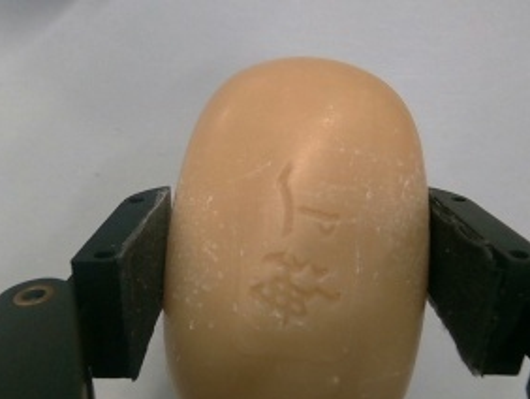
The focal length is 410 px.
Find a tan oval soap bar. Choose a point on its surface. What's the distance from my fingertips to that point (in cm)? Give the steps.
Where the fingertips would meet: pixel (285, 208), depth ~ 10.8 cm
Tan oval soap bar: pixel (296, 287), depth ~ 7.9 cm
Forward = object depth - fingertip depth = 7.9 - 10.8 = -2.9 cm
Right of the fingertips ~ 0.1 cm
Down from the fingertips ~ 1.6 cm
Straight-line distance = sqrt(forward**2 + right**2 + down**2) = sqrt((-2.9)**2 + 0.1**2 + 1.6**2) = 3.3 cm
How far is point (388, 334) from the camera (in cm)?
8.3
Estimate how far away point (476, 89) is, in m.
0.17
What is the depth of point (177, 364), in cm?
8.7
